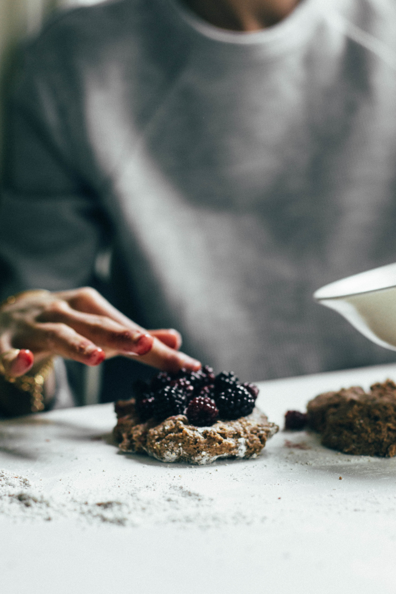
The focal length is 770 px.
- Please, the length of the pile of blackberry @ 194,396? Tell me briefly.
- Looks like 0.071 m.
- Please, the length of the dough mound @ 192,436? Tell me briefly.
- Looks like 0.089 m.
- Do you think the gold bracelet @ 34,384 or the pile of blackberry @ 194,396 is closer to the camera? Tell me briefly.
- The pile of blackberry is closest.
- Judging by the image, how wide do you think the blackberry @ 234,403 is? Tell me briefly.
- Looks like 0.022 m.
